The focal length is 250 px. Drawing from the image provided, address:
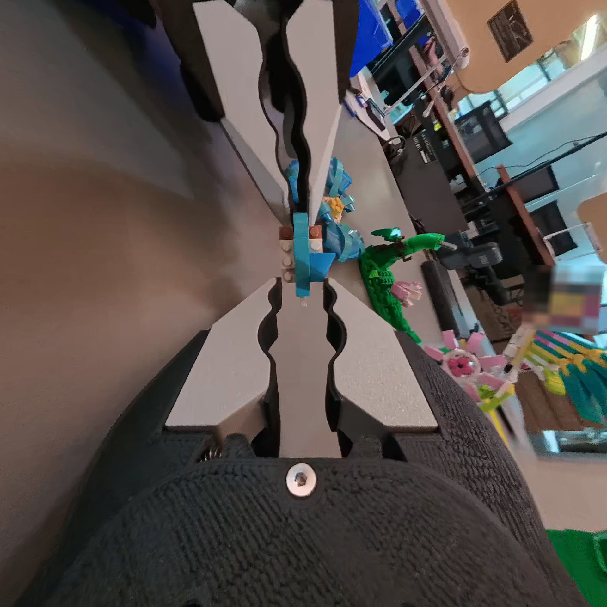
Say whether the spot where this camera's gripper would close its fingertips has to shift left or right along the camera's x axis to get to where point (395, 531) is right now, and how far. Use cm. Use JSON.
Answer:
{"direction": "right", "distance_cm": 1.6}

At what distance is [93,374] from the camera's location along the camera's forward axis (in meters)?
0.099

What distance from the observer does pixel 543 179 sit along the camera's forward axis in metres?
1.930

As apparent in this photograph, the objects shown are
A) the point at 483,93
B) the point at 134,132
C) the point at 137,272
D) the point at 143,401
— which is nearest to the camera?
the point at 143,401

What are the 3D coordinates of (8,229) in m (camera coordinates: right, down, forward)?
(-0.112, -0.028, 0.097)

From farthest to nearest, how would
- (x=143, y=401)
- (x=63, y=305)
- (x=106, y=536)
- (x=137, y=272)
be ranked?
(x=137, y=272) > (x=63, y=305) > (x=143, y=401) > (x=106, y=536)

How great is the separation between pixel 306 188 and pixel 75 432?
145 millimetres

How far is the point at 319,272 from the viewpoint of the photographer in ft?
0.457

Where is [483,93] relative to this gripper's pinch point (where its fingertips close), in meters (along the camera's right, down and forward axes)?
(0.312, -0.351, 0.288)

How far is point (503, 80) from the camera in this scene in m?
0.429

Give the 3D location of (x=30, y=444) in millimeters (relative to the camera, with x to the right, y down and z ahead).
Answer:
(-89, 46, 83)

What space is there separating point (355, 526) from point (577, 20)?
0.704 meters

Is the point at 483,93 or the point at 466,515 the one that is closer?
the point at 466,515

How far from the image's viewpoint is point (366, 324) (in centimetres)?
9.8

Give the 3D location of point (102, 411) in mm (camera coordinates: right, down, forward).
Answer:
(-77, 41, 97)

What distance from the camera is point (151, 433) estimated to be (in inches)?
2.45

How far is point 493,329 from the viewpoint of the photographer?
3.332 m

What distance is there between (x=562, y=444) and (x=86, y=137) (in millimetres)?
4698

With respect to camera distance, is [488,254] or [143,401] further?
[488,254]

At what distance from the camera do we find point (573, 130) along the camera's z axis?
273.6 centimetres

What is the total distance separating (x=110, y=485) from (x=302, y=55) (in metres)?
0.174

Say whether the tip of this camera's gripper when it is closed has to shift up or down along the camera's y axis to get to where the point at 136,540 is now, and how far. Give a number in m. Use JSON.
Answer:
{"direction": "down", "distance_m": 0.053}

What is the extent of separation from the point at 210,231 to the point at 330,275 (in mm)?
113

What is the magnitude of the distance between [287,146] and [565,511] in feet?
15.660

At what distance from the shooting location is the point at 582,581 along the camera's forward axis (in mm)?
157

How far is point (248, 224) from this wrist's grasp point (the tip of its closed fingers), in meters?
0.067

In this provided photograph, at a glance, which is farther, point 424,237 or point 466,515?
point 424,237
